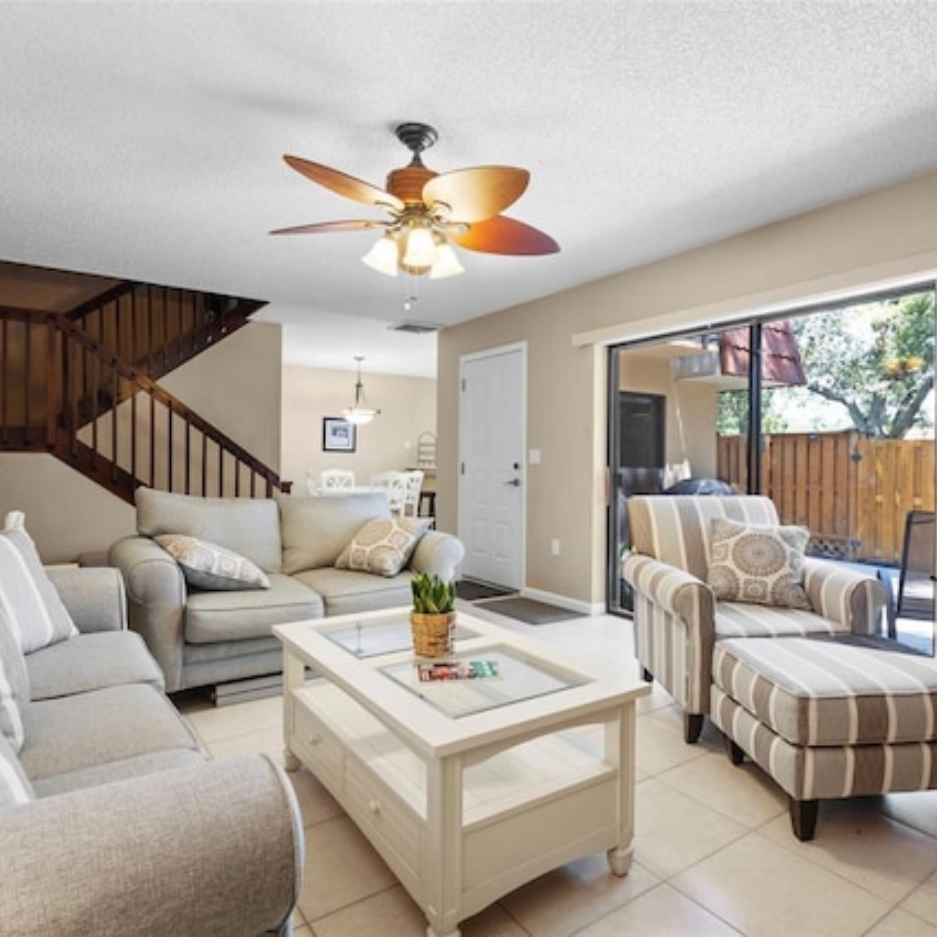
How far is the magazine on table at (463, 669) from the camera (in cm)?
187.3
